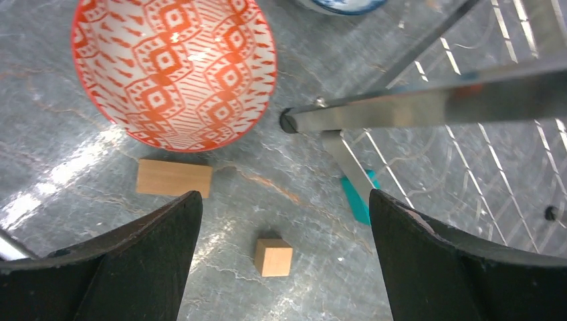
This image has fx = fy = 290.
Question: To pick up the wooden cube at <274, 257>, how wide is it across in metres? Reply in plain English.
Answer: The width of the wooden cube at <274, 257> is 0.033 m.

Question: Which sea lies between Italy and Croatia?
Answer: The Adriatic Sea lies between Italy and Croatia.

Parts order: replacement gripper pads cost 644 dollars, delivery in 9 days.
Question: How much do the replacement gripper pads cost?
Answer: The replacement gripper pads cost 644 dollars.

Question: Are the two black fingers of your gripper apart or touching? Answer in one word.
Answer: Apart

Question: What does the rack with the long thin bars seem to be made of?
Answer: The rack seems to be made of metal.

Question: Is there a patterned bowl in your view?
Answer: Yes, there is.

